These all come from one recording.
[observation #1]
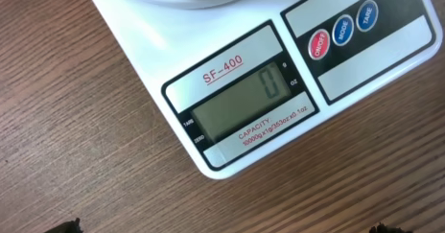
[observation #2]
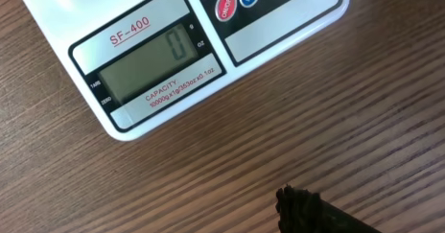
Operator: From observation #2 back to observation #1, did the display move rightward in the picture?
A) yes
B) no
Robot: A
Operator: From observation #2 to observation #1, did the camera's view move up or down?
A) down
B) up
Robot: B
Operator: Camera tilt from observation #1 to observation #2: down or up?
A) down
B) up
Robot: A
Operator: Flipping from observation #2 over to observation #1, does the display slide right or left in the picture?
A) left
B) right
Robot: B
